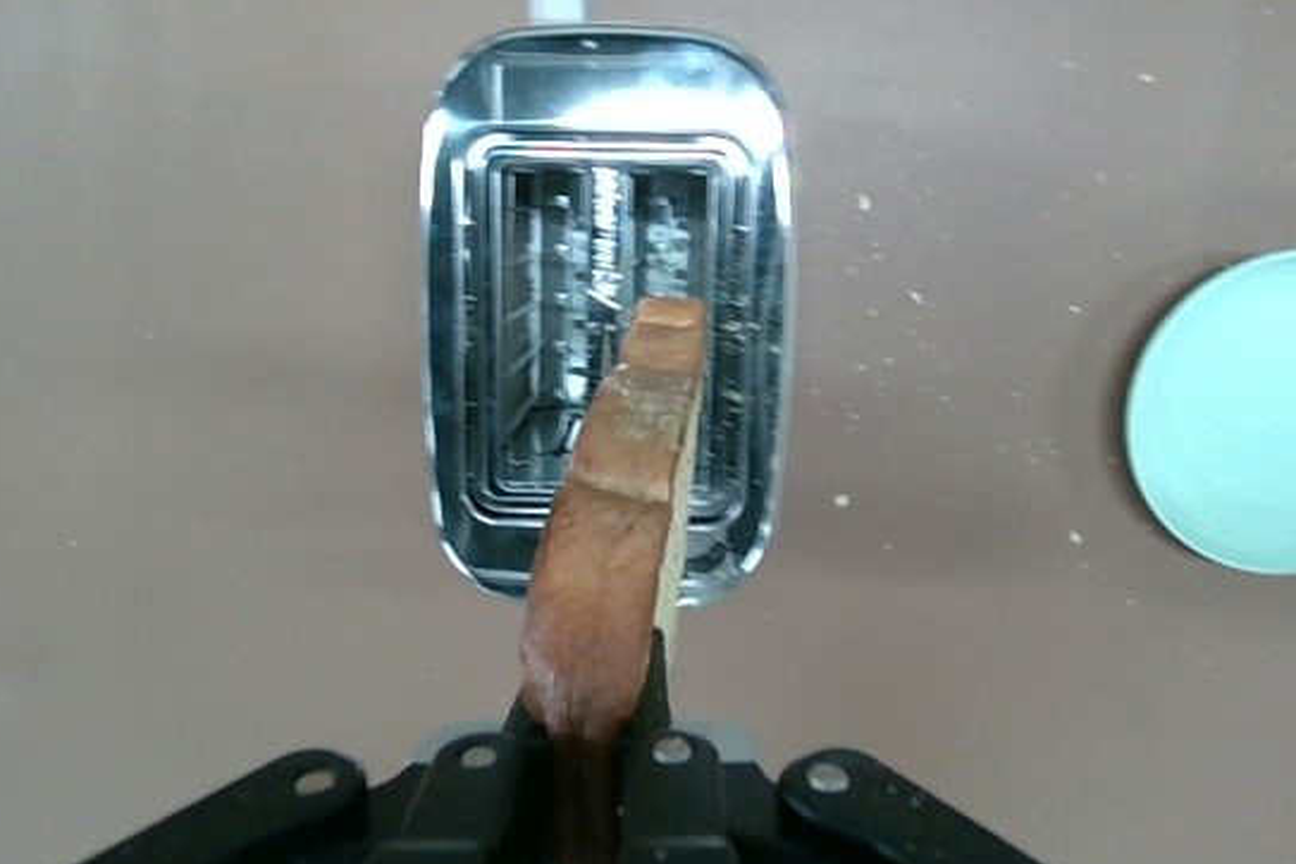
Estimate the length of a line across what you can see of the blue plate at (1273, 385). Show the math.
Actual size ~ 19.6 cm
Edges: (1269, 256), (1269, 571)
Size in the image = 571 - 256 = 315 px
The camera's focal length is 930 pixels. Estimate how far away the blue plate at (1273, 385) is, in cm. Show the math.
Distance = focal length * actual size / size in the image = 930 * 19.6 / 315 = 57.9 cm
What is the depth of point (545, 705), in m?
0.129
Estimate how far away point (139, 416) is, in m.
0.578
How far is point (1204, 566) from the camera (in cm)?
58.4
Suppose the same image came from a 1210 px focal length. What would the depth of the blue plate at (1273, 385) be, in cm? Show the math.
Distance = focal length * actual size / size in the image = 1210 * 19.6 / 315 = 75.3 cm
